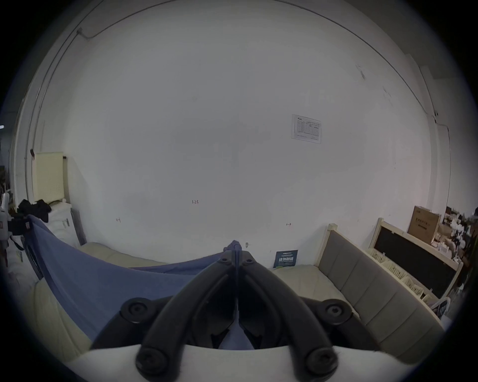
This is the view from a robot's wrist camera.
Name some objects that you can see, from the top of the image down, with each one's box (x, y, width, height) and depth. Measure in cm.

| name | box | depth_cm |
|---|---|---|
| white paper notice | [292, 115, 29, 28] | 78.0 |
| dark blue sign | [274, 250, 24, 18] | 93.8 |

